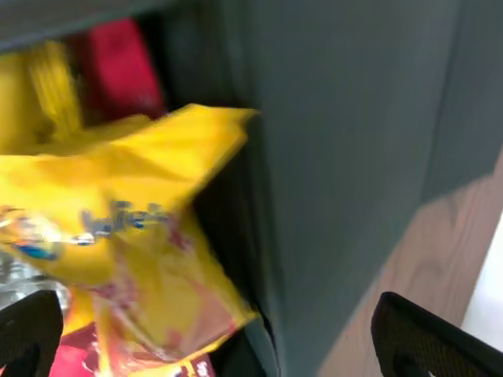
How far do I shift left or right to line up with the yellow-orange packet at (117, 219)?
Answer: 2.0 centimeters to the left
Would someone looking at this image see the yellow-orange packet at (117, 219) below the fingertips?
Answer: no
